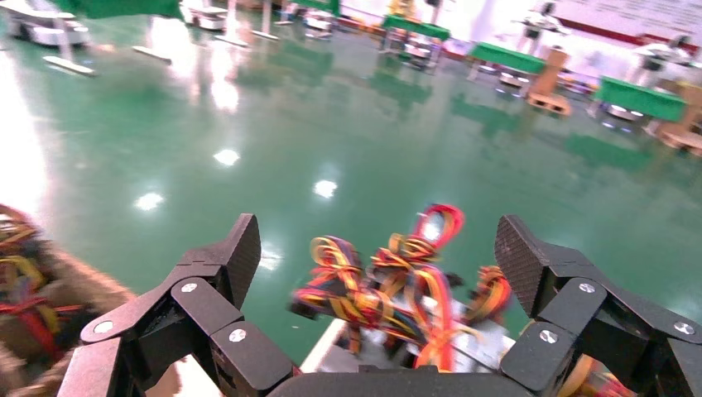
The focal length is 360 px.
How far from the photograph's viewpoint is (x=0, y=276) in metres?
0.411

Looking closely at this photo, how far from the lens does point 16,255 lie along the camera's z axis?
42.4 centimetres

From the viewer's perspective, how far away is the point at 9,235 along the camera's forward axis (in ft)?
1.399

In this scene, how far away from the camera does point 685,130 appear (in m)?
2.738

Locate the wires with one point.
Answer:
[389,285]

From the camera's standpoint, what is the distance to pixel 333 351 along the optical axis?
30.8cm
